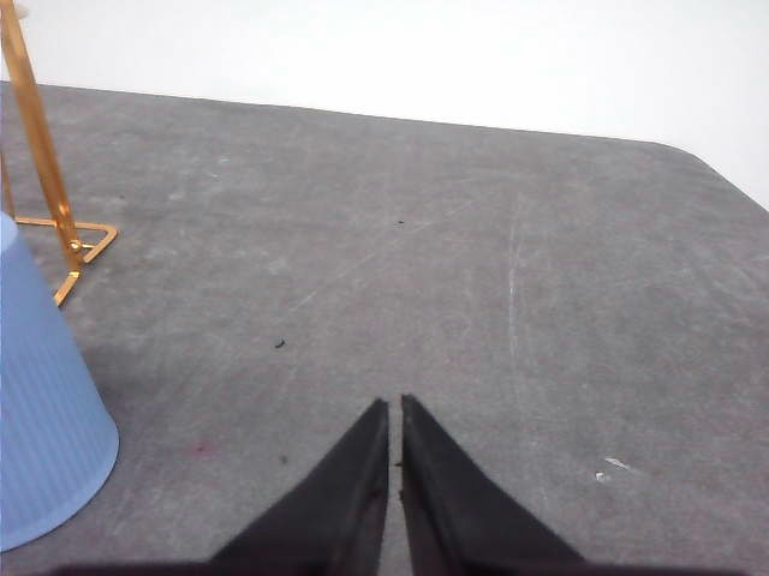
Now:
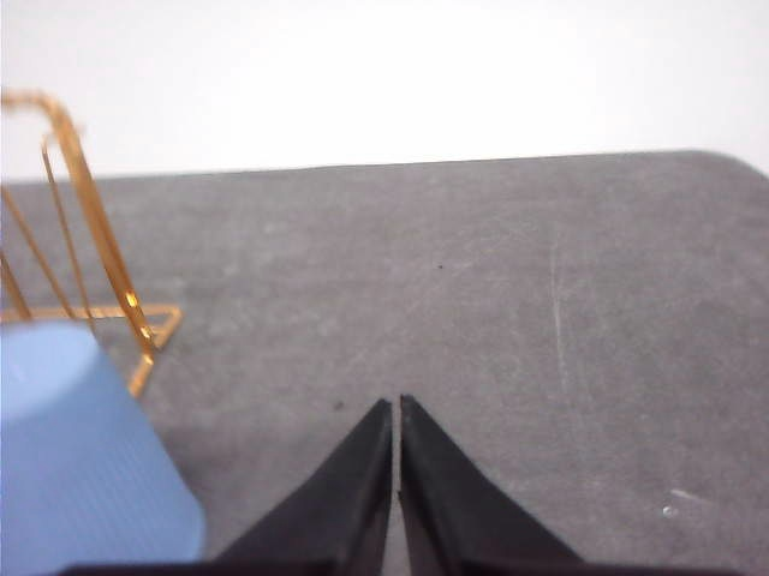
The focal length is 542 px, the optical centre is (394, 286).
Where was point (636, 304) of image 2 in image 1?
[588, 280]
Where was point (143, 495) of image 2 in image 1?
[54, 406]
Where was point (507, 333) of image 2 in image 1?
[461, 292]
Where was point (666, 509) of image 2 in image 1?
[599, 475]
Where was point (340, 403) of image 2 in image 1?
[282, 342]
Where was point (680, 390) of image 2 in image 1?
[622, 365]
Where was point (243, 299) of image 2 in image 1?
[187, 227]
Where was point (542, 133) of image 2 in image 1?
[515, 106]
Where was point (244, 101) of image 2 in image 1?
[210, 22]
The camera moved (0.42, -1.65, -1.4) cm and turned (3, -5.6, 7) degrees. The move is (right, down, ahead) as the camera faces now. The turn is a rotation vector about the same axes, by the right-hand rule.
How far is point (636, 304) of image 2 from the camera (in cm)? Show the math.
In image 1: (588, 280)
Lens distortion: small
Without the rotation = (588, 280) rotated by (-3, 5.6, -7) degrees = (649, 281)
Shift in y = 281 - 304 = -23 px
Pixels from centre = 281 - 286 = -5 px
Depth = (focal length · move down - pixels from centre · move ahead) / shift = (542 · (-1.65) - (-5) · (-1.4)) / (-23) = (-894.3 - 7) / (-23) = -901.3 / (-23) = 39.2 cm
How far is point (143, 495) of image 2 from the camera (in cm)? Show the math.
In image 1: (54, 406)
Lens distortion: small
Without the rotation = (54, 406) rotated by (-3, 5.6, -7) degrees = (137, 465)
Shift in y = 465 - 495 = -30 px
Pixels from centre = 465 - 286 = 179 px
Depth = (focal length · move down - pixels from centre · move ahead) / shift = (542 · (-1.65) - 179 · (-1.4)) / (-30) = (-894.3 - (-250.6)) / (-30) = -643.7 / (-30) = 21.5 cm
